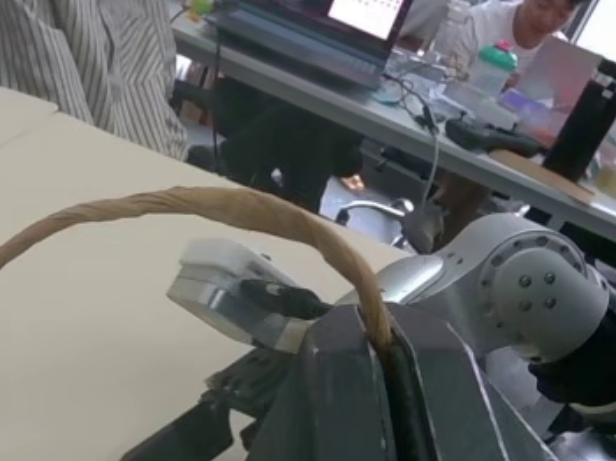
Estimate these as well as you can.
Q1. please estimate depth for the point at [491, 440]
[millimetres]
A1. roughly 65 millimetres

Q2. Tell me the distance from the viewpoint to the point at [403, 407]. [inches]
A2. roughly 2.8 inches

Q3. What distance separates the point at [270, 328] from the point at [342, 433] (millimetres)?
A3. roughly 192 millimetres

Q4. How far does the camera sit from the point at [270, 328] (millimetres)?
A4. roughly 254 millimetres

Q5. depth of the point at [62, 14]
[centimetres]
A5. roughly 103.2 centimetres

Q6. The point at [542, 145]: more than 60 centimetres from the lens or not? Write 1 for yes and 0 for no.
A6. 1

